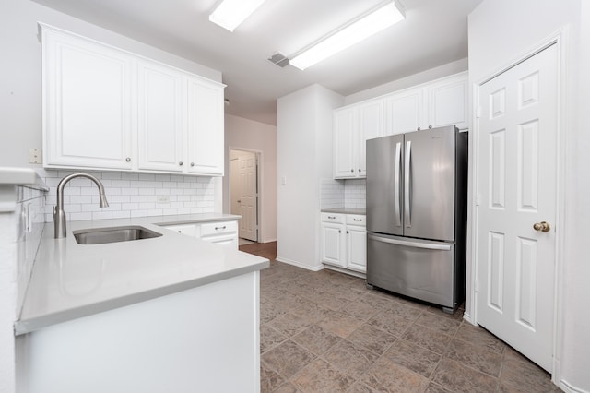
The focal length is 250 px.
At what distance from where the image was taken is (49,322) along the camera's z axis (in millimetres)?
493

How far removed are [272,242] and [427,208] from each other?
12.5 ft

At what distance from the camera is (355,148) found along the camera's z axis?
356 centimetres

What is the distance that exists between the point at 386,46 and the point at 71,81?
2.90m

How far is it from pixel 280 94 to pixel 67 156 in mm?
2888

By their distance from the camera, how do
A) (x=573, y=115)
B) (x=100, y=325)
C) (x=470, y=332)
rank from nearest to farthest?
(x=100, y=325)
(x=573, y=115)
(x=470, y=332)

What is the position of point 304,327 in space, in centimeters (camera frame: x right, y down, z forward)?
(8, 109, 210)

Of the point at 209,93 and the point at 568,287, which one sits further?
the point at 209,93

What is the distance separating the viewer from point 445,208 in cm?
235

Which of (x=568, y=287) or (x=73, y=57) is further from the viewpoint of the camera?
(x=73, y=57)

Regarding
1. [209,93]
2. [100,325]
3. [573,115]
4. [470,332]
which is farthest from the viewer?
[209,93]

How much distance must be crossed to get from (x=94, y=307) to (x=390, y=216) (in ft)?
8.58

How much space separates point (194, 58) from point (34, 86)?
4.82 ft

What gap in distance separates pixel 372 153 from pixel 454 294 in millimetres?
1613

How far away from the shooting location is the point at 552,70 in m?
1.53

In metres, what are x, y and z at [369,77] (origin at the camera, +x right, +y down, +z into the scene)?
(1.01, -1.61, 3.43)

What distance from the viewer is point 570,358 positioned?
1402mm

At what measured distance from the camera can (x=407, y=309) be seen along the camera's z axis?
7.98ft

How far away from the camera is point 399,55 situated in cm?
288

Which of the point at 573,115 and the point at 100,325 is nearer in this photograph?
the point at 100,325

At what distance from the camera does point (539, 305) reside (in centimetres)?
161

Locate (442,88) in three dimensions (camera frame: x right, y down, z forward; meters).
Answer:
(1.64, -1.20, 2.80)

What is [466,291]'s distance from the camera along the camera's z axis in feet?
7.26
